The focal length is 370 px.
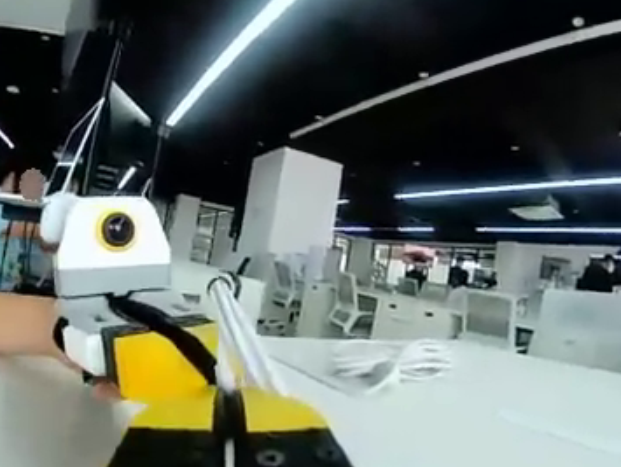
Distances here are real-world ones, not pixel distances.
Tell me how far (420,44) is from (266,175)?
3130mm

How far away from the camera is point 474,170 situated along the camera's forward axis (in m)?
4.950

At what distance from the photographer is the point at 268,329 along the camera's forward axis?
450.8cm

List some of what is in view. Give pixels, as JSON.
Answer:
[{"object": "desk", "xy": [548, 464]}]

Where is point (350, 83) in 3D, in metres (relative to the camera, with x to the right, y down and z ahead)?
(0.468, -1.543, 3.605)

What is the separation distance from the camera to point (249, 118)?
465.1 cm

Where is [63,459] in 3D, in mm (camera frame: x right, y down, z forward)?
(-139, 139, 153)

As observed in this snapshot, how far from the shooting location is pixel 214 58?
311.0 cm

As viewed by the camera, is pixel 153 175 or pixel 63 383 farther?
pixel 153 175

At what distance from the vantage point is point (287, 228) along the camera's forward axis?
504.3cm

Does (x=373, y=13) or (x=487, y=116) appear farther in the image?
(x=487, y=116)

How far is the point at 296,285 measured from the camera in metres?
4.440

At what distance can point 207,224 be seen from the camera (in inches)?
232.87

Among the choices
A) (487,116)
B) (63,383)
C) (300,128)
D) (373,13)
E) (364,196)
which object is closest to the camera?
(63,383)

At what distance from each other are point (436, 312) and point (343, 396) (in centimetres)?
242.5

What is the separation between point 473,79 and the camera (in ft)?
10.038

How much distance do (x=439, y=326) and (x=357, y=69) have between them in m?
2.427

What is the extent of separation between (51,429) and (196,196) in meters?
6.067
